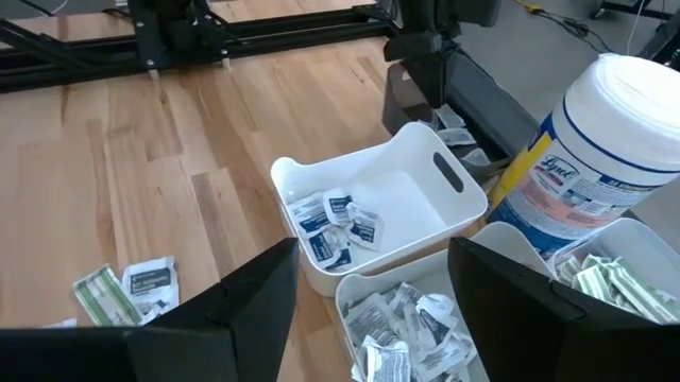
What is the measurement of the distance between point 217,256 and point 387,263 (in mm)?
181

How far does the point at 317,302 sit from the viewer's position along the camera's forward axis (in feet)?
1.14

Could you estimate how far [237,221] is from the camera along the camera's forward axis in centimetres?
39.0

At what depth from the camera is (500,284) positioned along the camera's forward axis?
76mm

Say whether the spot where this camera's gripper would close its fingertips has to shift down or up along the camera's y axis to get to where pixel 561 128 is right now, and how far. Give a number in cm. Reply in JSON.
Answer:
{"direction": "up", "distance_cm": 7.1}

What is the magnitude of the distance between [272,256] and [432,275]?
30.7cm

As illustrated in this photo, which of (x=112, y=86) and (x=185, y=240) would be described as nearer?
(x=185, y=240)

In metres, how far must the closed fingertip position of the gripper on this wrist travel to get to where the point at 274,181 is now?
0.23

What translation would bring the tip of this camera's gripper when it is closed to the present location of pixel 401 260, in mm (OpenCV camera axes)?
(41, 46, 210)

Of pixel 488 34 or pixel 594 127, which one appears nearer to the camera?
pixel 594 127

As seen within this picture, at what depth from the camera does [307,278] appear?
0.36 meters

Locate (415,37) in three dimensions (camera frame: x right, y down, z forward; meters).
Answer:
(0.071, -0.154, 0.344)

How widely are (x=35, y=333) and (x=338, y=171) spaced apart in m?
0.37

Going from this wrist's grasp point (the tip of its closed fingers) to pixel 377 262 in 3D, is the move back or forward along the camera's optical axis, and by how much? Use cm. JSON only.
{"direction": "forward", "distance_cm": 18.8}

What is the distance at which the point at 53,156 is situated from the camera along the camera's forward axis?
0.41 m

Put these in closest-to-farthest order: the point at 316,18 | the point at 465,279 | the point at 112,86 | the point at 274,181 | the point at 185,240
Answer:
the point at 465,279 < the point at 274,181 < the point at 185,240 < the point at 112,86 < the point at 316,18

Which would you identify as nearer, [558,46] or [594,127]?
[594,127]

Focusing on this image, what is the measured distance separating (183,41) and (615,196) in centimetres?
56.7

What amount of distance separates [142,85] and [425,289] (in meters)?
0.48

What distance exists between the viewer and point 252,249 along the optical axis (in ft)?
1.22

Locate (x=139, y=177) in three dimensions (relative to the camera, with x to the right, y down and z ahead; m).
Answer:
(-0.245, -0.016, 0.406)

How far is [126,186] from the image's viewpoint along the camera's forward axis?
0.40 m

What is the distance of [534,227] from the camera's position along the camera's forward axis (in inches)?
13.69

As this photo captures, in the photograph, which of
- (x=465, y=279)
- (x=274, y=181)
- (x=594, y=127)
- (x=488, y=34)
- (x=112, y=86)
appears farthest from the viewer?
(x=488, y=34)

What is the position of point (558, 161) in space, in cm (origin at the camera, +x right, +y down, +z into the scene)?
(18.6, -2.5, 29.8)

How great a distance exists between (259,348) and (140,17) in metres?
0.59

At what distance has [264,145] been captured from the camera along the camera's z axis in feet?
1.51
